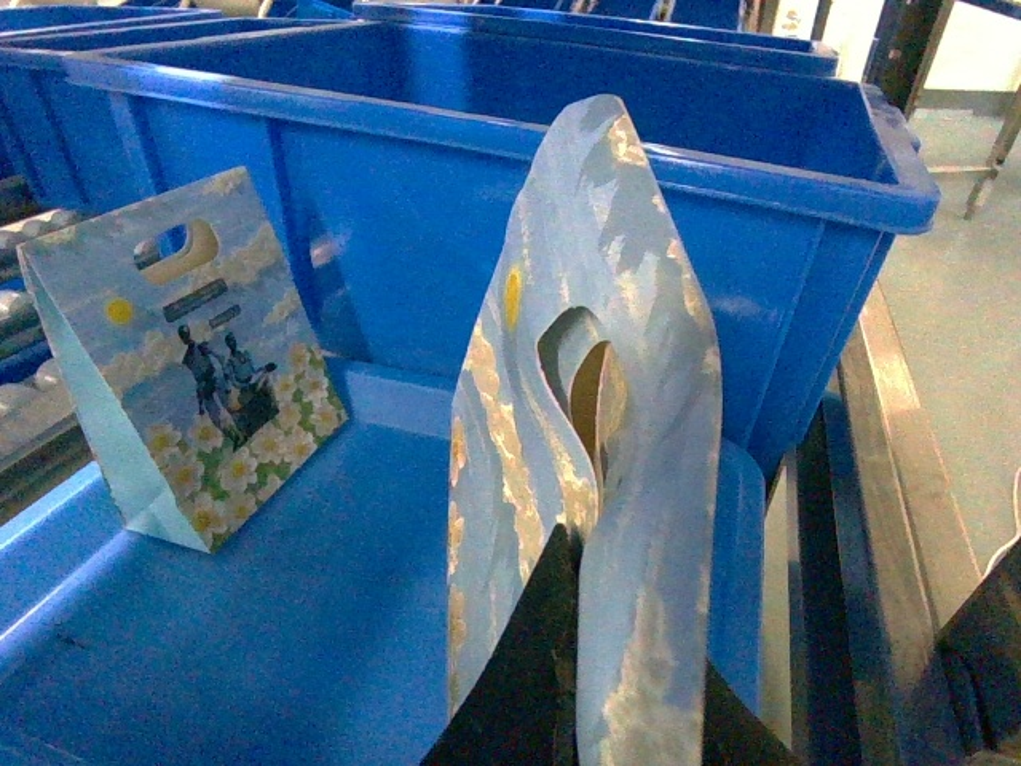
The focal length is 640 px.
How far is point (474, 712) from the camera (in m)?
0.06
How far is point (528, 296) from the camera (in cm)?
11.4
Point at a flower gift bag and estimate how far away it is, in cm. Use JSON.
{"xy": [179, 331], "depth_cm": 28.5}
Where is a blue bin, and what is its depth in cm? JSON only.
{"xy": [689, 48], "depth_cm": 57.9}
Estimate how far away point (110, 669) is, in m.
0.26
